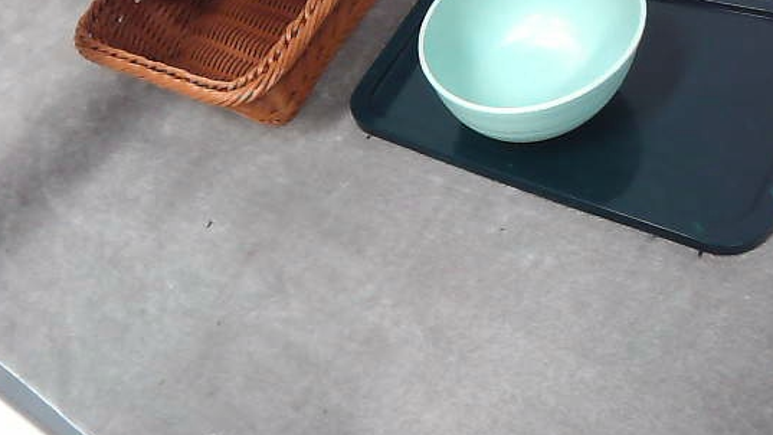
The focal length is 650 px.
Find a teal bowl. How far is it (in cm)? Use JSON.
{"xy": [526, 48], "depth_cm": 40.7}
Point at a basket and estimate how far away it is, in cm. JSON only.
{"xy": [245, 43], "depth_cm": 49.7}
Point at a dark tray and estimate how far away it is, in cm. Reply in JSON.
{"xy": [695, 156], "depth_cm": 35.1}
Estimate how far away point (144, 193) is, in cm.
47.1
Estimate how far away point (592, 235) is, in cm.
35.4
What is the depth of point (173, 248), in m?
0.440
